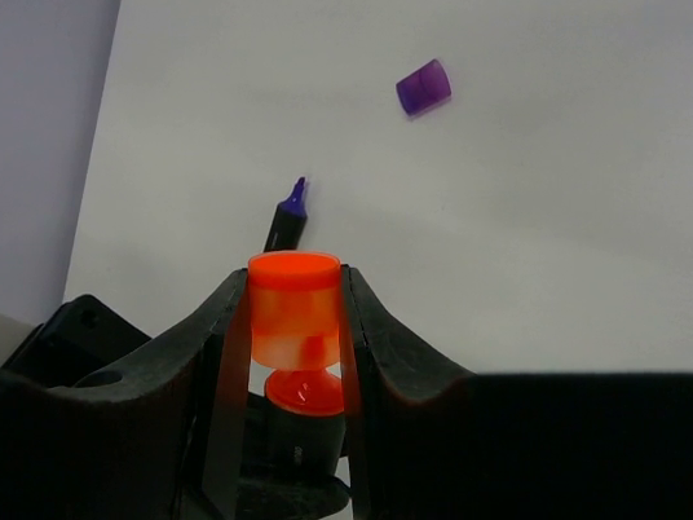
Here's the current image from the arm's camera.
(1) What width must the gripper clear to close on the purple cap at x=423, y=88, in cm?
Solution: roughly 3.3 centimetres
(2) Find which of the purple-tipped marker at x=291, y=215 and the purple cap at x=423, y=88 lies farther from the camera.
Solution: the purple-tipped marker
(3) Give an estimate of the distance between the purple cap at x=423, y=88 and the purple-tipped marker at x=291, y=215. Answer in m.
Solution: About 0.133 metres, straight-line.
